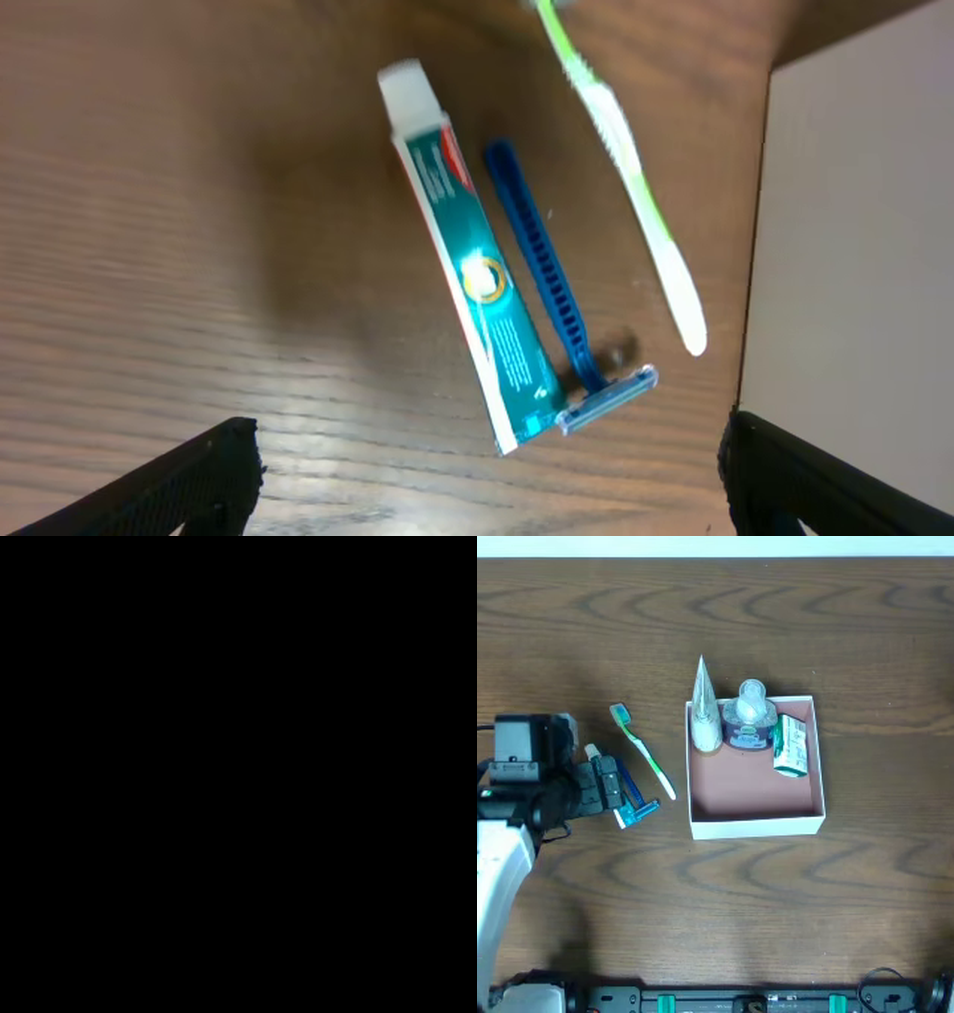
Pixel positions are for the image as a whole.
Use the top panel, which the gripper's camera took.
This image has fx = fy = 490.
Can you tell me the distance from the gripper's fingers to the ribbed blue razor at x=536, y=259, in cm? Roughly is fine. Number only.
10
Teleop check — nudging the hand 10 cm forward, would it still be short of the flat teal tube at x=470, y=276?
No
